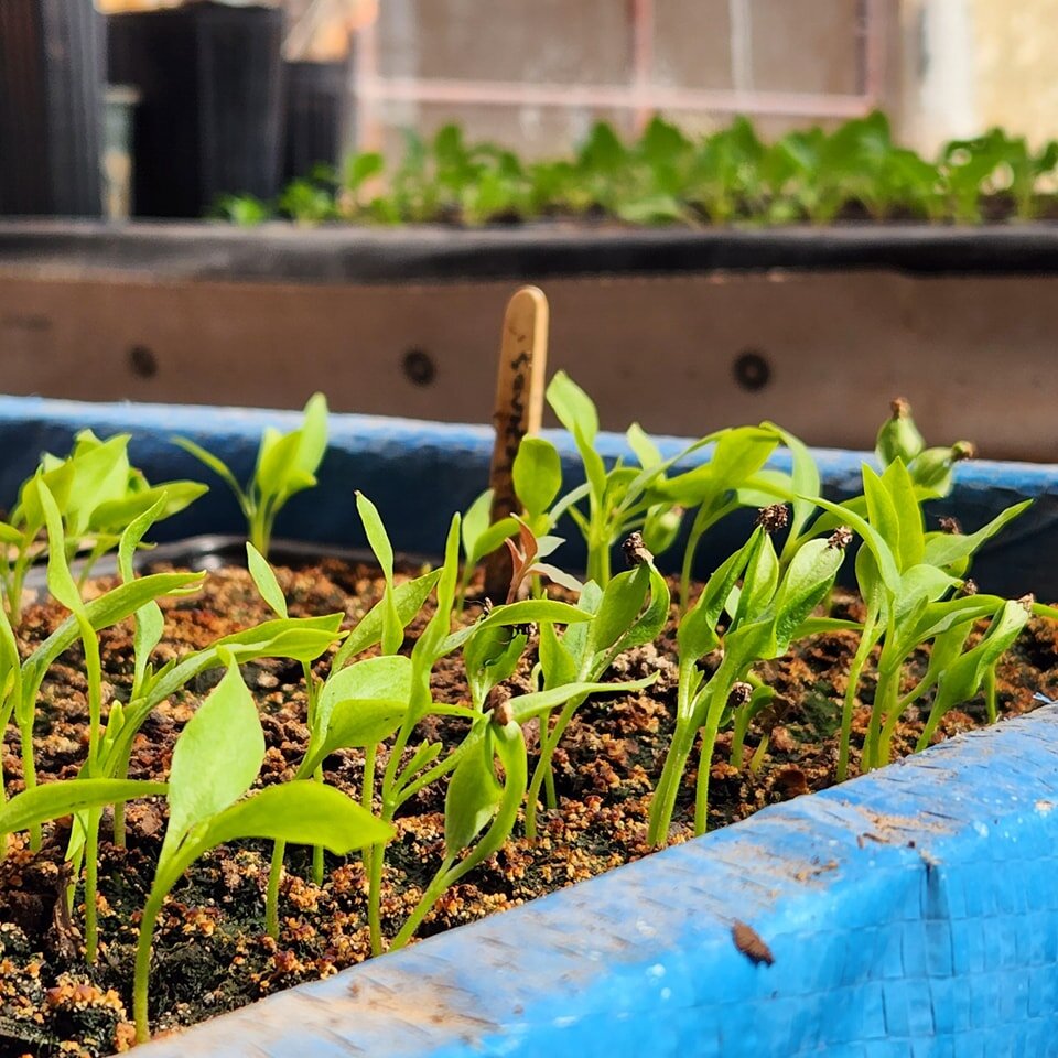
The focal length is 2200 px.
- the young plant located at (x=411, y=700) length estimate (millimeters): 68
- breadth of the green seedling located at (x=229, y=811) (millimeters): 26
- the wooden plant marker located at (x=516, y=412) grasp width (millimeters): 10
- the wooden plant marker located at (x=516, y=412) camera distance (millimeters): 485
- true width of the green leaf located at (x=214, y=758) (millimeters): 12
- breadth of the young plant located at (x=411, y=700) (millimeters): 32
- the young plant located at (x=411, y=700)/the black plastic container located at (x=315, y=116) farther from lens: black plastic container
